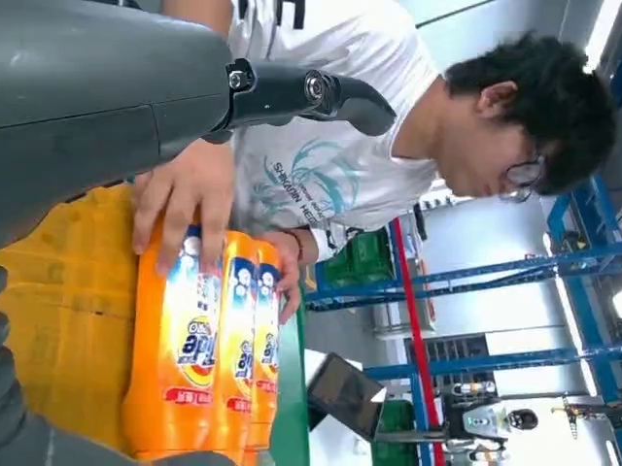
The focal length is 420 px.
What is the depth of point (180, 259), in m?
0.420
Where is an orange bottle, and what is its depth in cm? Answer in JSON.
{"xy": [169, 400], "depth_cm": 38.3}
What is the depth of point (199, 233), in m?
0.439
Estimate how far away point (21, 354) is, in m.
0.306
